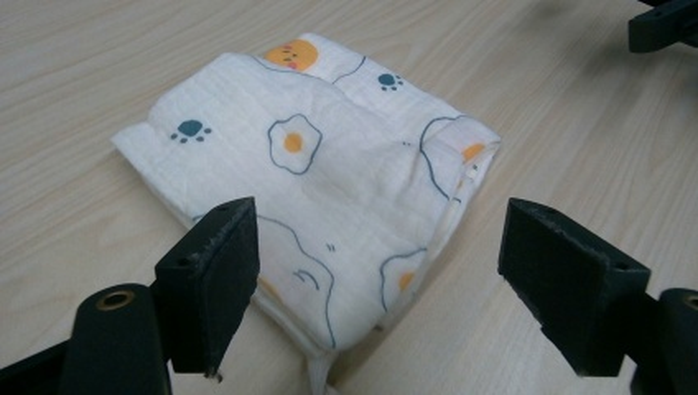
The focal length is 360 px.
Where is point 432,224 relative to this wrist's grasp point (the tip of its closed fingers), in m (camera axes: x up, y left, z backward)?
(-0.004, -0.024, -0.033)

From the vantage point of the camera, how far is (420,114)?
198 millimetres

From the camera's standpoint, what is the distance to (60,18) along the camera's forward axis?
23.2 centimetres

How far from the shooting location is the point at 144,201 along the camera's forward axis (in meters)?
0.168

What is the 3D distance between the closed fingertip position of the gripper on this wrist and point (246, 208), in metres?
0.043

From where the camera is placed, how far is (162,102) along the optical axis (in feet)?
0.567

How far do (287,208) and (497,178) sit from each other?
0.117m

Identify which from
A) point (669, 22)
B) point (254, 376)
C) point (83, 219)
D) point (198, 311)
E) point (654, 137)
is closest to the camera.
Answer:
point (198, 311)

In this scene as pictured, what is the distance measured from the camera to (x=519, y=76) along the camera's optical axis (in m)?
0.245

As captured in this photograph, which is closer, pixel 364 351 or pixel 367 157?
pixel 364 351

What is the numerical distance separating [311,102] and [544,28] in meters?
0.217

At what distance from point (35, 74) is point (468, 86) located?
0.854 feet

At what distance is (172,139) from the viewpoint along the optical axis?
0.163m

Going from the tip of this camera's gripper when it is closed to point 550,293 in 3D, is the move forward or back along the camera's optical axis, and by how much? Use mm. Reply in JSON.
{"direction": "back", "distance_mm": 33}

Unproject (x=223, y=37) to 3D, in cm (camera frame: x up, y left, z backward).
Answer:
(10.8, 8.5, -23.8)

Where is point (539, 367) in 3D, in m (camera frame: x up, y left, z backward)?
(-0.070, -0.078, -0.145)

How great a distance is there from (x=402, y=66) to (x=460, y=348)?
0.579 ft

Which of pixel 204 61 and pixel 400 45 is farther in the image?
pixel 400 45

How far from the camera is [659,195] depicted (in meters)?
0.199

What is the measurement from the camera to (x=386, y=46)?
9.82 inches

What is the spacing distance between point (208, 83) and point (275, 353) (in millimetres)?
131

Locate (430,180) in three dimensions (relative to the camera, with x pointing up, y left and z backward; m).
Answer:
(0.008, -0.036, -0.157)

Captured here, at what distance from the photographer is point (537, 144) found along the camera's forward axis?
21.2 cm

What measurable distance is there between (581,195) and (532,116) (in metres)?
0.060

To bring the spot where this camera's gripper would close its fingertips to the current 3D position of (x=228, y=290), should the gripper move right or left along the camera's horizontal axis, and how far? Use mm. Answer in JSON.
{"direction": "left", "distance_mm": 36}

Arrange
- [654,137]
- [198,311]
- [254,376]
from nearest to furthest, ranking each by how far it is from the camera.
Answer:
[198,311] → [254,376] → [654,137]

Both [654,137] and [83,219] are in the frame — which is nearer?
[83,219]
